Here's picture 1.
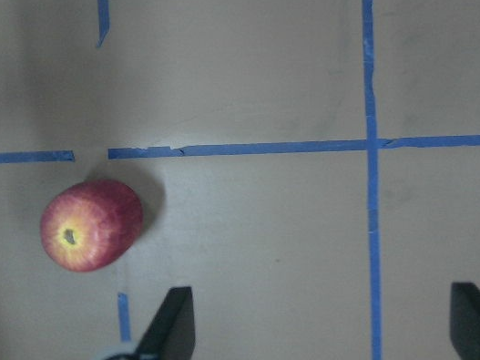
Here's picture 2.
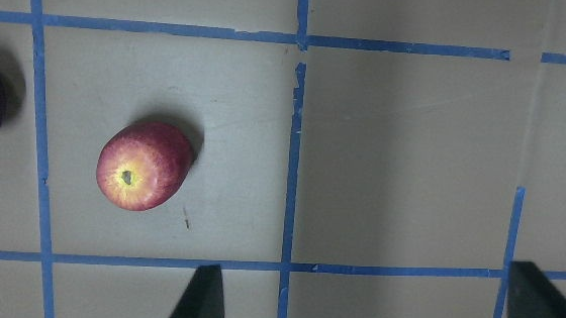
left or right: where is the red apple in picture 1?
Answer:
Left
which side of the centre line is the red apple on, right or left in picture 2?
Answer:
Left
